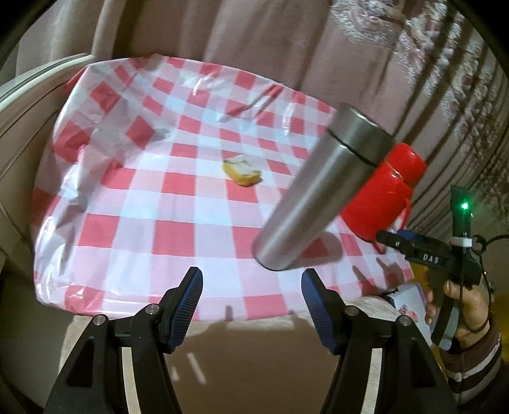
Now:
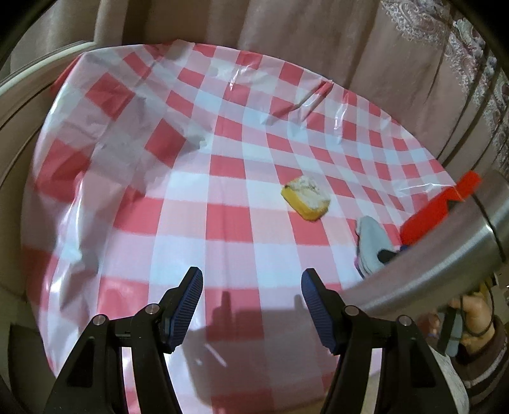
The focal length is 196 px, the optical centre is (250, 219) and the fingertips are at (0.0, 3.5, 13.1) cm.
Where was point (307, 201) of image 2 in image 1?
[239, 170]
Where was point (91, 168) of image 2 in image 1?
[90, 143]
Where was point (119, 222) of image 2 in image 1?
[104, 181]
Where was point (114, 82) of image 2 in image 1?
[108, 87]
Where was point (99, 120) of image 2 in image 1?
[97, 112]
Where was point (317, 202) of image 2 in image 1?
[247, 171]
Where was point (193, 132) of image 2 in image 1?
[161, 126]
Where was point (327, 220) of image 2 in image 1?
[260, 187]
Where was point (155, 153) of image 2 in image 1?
[132, 138]
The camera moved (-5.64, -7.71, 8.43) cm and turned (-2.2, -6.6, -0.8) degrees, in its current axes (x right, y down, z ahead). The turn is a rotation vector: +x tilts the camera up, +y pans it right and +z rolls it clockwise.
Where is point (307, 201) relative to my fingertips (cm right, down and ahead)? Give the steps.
Same point in image 1: (239, 170)
Lens distortion: small
Without the rotation = (239, 170) rotated by (2.2, 6.6, 0.8) degrees = (262, 162)
Disparity in x = 262 − 307 = -45 px
Pixels from centre = 262 − 250 = 12 px
Depth = (focal length × move right − pixels from centre × move ahead) ÷ disparity = (196 × (-5.64) − 12 × 8.43) ÷ (-45) = (-1105.44 − 101.16) ÷ (-45) = -1206.6 ÷ (-45) = 26.8 cm
Right of the camera ≈ 8.1 cm
Down from the camera ≈ -2.6 cm
Offset = (right, down, depth) − fingertips = (8.1, -2.6, 26.8) − (0.0, 3.5, 13.1) = (8.1, -6.1, 13.7) cm
Would the fingertips close on that exact spot? no
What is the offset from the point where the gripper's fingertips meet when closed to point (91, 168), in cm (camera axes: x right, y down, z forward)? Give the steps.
Same point in image 1: (90, 143)
Lens distortion: too large to triangulate
Depth ≈ 15.0 cm
Right of the camera ≈ -16.6 cm
Down from the camera ≈ -5.4 cm
Offset = (right, down, depth) − fingertips = (-16.6, -5.4, 15.0) − (0.0, 3.5, 13.1) = (-16.6, -8.9, 1.9) cm
Would the fingertips close on that exact spot? no
